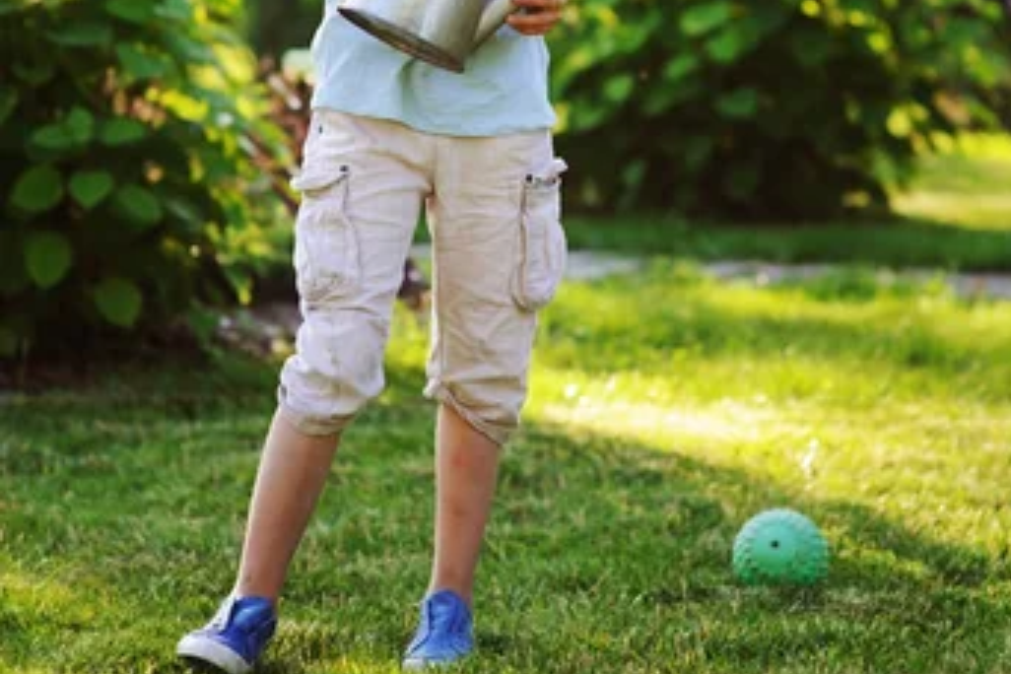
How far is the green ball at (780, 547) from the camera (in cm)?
403.9
